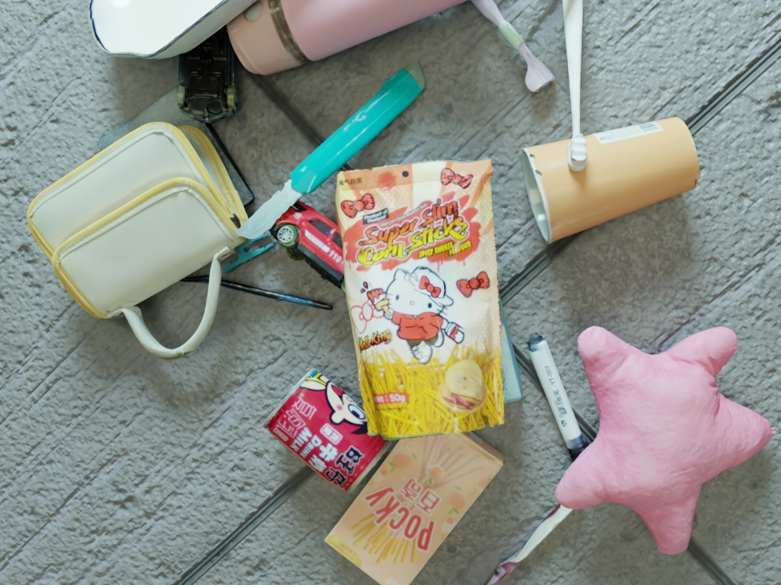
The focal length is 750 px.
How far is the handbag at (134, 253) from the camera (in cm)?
62.9
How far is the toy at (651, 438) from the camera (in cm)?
60.3
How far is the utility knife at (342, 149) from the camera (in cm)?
61.7
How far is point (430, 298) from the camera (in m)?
0.54
